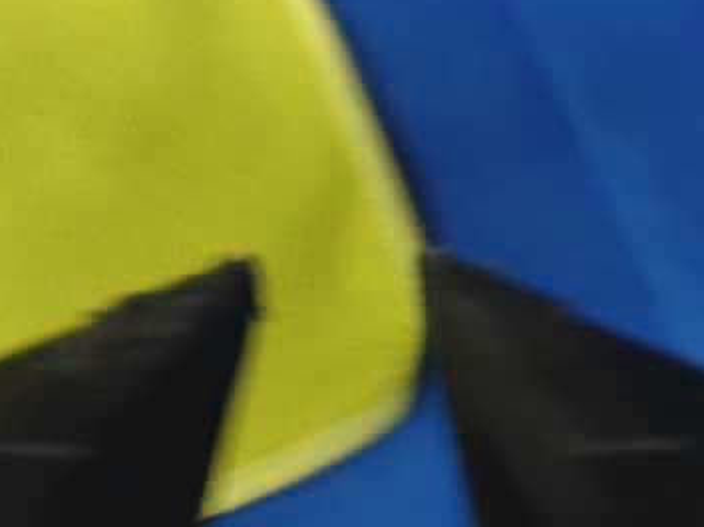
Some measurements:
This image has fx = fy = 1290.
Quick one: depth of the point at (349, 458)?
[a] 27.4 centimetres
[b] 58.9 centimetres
[a] 27.4 centimetres
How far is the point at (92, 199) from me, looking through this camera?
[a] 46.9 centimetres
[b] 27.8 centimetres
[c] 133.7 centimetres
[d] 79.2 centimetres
[b] 27.8 centimetres
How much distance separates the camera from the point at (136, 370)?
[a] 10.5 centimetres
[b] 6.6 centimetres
[a] 10.5 centimetres
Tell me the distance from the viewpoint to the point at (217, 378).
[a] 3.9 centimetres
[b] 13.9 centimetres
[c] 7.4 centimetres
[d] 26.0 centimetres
[b] 13.9 centimetres
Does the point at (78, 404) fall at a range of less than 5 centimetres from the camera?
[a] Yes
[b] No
[b] No
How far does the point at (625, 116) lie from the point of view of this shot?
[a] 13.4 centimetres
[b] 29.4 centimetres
[b] 29.4 centimetres
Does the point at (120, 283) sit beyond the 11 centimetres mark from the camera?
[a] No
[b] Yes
[b] Yes
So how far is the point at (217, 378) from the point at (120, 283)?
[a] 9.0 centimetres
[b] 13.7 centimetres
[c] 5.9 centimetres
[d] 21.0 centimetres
[b] 13.7 centimetres
